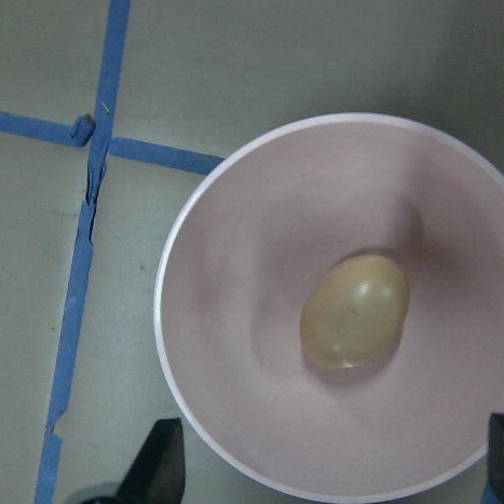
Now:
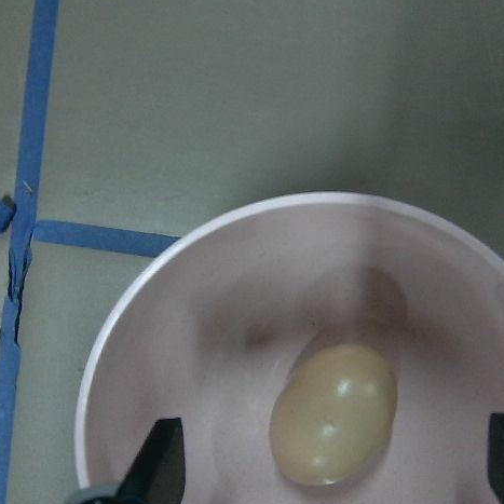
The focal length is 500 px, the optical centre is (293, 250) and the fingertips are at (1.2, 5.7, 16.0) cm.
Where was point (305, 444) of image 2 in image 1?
[328, 332]
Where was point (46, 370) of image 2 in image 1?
[114, 266]
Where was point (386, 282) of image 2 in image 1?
[408, 206]
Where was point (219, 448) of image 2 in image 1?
[256, 337]
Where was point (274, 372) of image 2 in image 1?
[306, 279]
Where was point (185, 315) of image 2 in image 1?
[237, 222]
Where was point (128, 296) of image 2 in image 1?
[192, 199]
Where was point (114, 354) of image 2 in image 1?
[180, 251]
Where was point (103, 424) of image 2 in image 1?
[167, 309]
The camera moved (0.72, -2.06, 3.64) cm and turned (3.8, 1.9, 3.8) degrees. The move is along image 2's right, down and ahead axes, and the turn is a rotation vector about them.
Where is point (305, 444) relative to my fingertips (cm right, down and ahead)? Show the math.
In image 1: (328, 332)
Lens distortion: small
Corrected for the turn = (328, 332) rotated by (-3.8, -1.9, -3.8) degrees = (318, 364)
Disparity in y = 364 - 444 = -80 px
Pixels from centre = 364 - 250 = 114 px
Depth = (focal length * move down - pixels from centre * move ahead) / disparity = (500 * (-2.06) - 114 * 3.64) / (-80) = (-1030 - 414.96) / (-80) = -1444.96 / (-80) = 18.1 cm
Right of the camera = (x - centre x) * depth / focal length = (305 - 293) * 18.1 / 500 = 0.4 cm
Down from the camera = (y - centre y) * depth / focal length = (444 - 250) * 18.1 / 500 = 7.0 cm
From the fingertips = (right, down, depth) - fingertips = (0.4, 7.0, 18.1) - (1.2, 5.7, 16.0) = (-0.8, 1.3, 2.1) cm
If I closed now, would that point be between the fingertips? no
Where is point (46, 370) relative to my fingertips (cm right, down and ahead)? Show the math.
In image 1: (114, 266)
Lens distortion: small
Corrected for the turn = (114, 266) rotated by (-3.8, -1.9, -3.8) degrees = (97, 312)
Disparity in y = 312 - 370 = -58 px
Pixels from centre = 312 - 250 = 62 px
Depth = (focal length * move down - pixels from centre * move ahead) / disparity = (500 * (-2.06) - 62 * 3.64) / (-58) = (-1030 - 225.68) / (-58) = -1255.68 / (-58) = 21.6 cm
Right of the camera = (x - centre x) * depth / focal length = (46 - 293) * 21.6 / 500 = -10.7 cm
Down from the camera = (y - centre y) * depth / focal length = (370 - 250) * 21.6 / 500 = 5.2 cm
From the fingertips = (right, down, depth) - fingertips = (-10.7, 5.2, 21.6) - (1.2, 5.7, 16.0) = (-11.9, -0.5, 5.6) cm
If I closed now, would that point be between the fingertips? no
